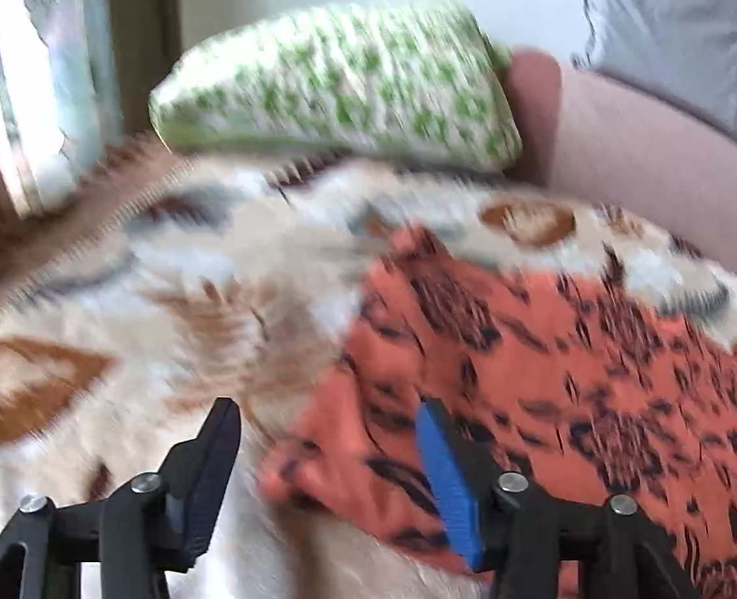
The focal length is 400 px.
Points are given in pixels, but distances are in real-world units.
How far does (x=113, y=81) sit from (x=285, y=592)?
41.21 inches

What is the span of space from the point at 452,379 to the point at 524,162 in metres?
0.481

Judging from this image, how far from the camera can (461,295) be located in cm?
30.1

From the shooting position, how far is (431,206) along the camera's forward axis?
454mm

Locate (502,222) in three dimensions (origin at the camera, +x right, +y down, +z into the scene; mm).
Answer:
(163, -92, 454)

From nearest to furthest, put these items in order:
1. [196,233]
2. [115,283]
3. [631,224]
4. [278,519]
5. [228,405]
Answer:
[228,405] < [278,519] < [115,283] < [196,233] < [631,224]

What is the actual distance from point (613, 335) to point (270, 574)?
0.309 m

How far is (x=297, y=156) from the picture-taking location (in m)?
0.520

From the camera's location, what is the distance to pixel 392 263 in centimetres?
30.4

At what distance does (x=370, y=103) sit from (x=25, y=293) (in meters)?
0.447

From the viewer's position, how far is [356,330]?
251 mm

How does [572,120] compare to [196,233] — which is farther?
[572,120]

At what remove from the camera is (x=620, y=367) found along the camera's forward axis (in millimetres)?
267

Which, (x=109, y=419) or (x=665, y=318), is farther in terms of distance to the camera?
(x=665, y=318)

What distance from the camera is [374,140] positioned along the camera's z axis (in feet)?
1.577

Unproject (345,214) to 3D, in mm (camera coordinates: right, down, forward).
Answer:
(-24, -91, 419)

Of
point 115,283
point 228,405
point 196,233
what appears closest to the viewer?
point 228,405

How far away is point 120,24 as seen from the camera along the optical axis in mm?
640

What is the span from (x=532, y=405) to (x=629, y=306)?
0.617 feet

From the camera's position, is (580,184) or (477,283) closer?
(477,283)

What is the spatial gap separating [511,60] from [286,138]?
0.465 meters

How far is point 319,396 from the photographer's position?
0.722 feet

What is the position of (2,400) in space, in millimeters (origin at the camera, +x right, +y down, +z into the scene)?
(-257, 72, 185)
